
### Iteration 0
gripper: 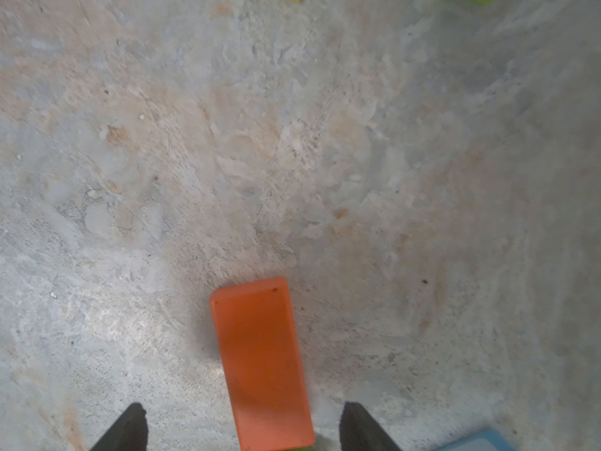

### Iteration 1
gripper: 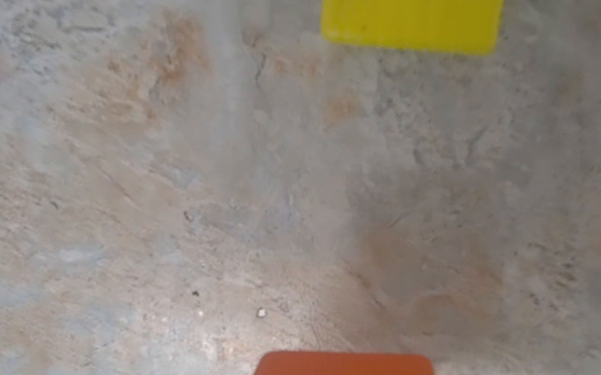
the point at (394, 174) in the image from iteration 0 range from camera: 12.9 cm
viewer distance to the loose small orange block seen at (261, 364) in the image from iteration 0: 11.0 cm
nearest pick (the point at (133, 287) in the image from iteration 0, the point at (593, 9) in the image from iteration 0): the point at (133, 287) in the image from iteration 0
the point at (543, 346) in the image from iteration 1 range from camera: 11.0 cm
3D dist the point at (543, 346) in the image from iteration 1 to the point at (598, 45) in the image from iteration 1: 6.0 cm
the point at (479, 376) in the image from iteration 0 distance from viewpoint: 14.1 cm
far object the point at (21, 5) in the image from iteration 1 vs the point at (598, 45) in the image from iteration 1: the point at (21, 5) in the image from iteration 1
